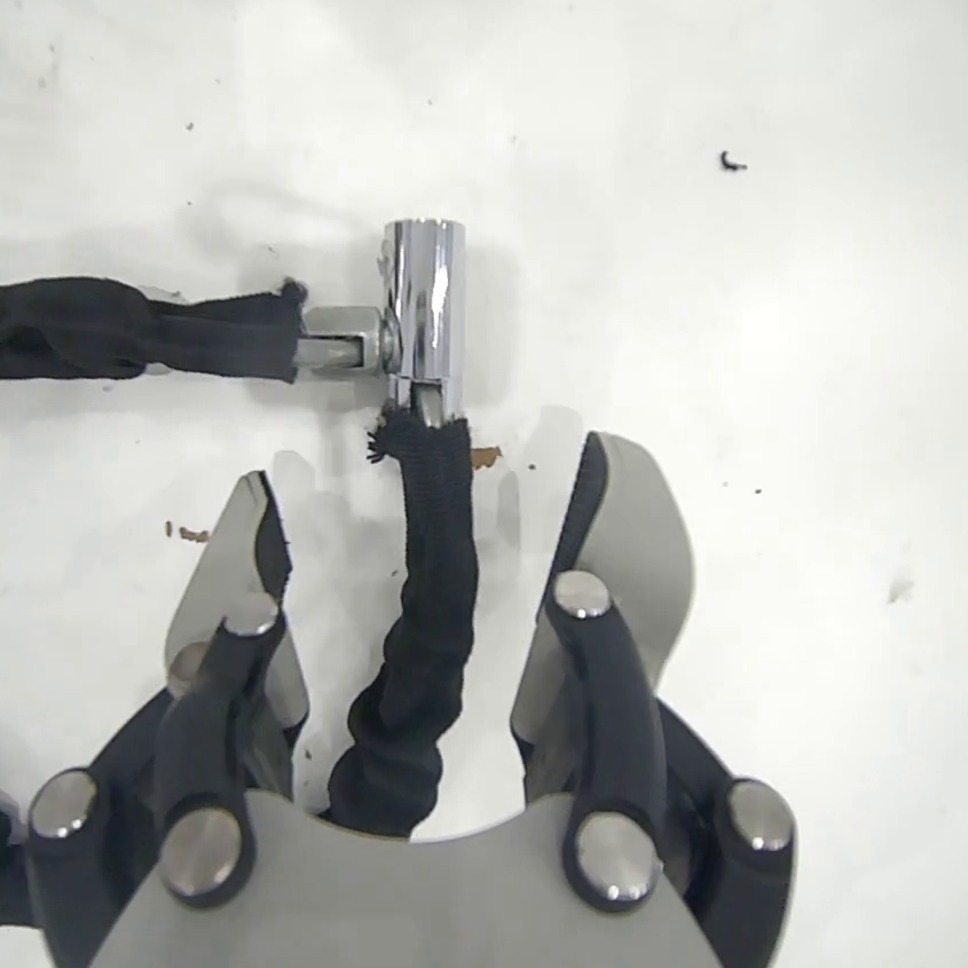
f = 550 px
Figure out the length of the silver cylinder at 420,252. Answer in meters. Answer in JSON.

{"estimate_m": 0.04}

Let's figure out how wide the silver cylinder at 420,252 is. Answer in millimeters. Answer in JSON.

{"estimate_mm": 16}

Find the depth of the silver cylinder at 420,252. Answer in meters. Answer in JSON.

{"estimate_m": 0.11}

